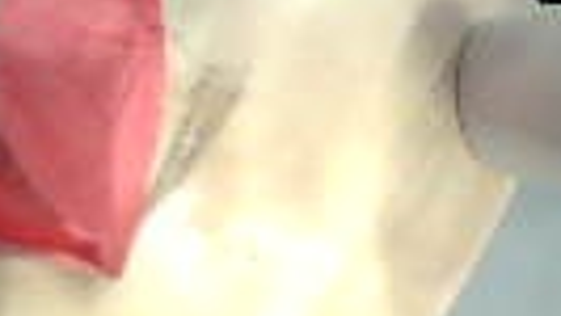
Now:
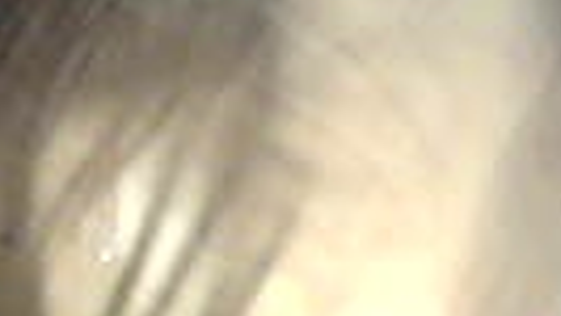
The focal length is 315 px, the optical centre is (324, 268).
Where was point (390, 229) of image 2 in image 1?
[334, 188]
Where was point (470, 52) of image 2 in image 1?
[363, 113]
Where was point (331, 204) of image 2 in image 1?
[309, 181]
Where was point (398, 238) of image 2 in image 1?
[338, 191]
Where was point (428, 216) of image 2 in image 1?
[350, 182]
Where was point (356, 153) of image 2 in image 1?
[317, 164]
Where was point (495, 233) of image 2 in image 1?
[393, 187]
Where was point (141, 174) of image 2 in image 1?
[253, 177]
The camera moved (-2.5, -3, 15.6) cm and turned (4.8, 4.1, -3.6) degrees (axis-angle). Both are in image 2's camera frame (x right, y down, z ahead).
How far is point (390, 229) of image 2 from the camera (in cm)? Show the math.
Match in image 1: (334, 188)
Lens distortion: small
With the camera's turn undone = (334, 188) rotated by (-4.8, -4.1, 3.6) degrees = (316, 216)
Disparity in x = 316 − 390 = -74 px
Pixels from centre = 316 − 324 = -8 px
Depth = (focal length × move right − pixels from centre × move ahead) / disparity = (315 × (-2.5) − (-8) × 15.6) / (-74) = (-787.5 − (-124.8)) / (-74) = -662.7 / (-74) = 9.0 cm
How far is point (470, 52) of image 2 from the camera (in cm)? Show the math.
Match in image 1: (363, 113)
Lens distortion: too large to triangulate
Estimated depth ≈ 8.0 cm
